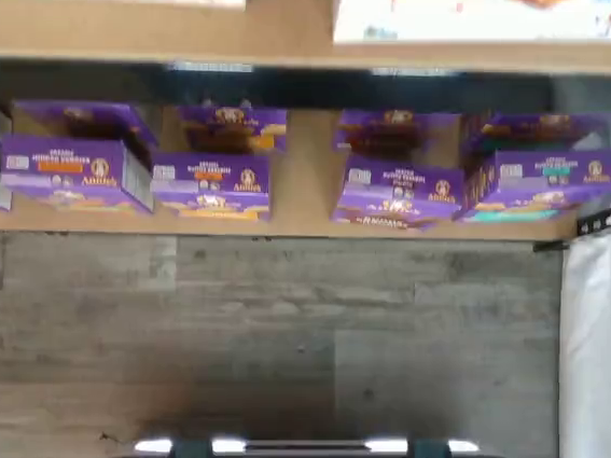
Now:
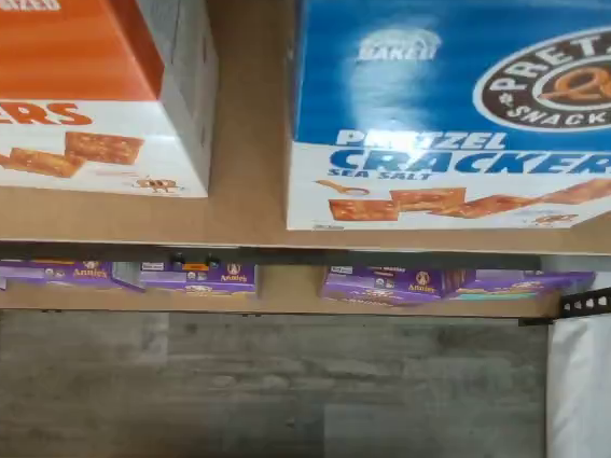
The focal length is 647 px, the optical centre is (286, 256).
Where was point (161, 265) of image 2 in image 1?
[172, 171]
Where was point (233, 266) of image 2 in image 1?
[247, 175]
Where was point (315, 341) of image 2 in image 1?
[326, 267]
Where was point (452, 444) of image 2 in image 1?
[463, 370]
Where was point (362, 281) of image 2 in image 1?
[380, 191]
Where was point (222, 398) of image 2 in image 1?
[232, 324]
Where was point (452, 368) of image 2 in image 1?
[464, 294]
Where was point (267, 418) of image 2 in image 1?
[278, 344]
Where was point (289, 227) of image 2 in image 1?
[336, 38]
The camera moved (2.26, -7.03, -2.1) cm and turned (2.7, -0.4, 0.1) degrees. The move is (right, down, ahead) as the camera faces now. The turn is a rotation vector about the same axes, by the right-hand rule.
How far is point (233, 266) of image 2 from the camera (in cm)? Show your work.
Match in image 1: (247, 175)
Lens distortion: small
Corrected for the turn = (247, 175) rotated by (-2.7, 0.4, -0.1) degrees = (252, 206)
Disparity in y = 206 − 266 = -60 px
Pixels from centre = 206 − 256 = -50 px
Depth = (focal length × move down − pixels from centre × move ahead) / disparity = (647 × (-7.03) − (-50) × (-2.1)) / (-60) = (-4548.41 − 105) / (-60) = -4653.41 / (-60) = 77.6 cm
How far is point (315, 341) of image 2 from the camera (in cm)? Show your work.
Match in image 1: (326, 267)
Lens distortion: small
Corrected for the turn = (326, 267) rotated by (-2.7, 0.4, -0.1) degrees = (331, 297)
Disparity in y = 297 − 341 = -44 px
Pixels from centre = 297 − 256 = 41 px
Depth = (focal length × move down − pixels from centre × move ahead) / disparity = (647 × (-7.03) − 41 × (-2.1)) / (-44) = (-4548.41 − (-86.1)) / (-44) = -4462.31 / (-44) = 101.4 cm
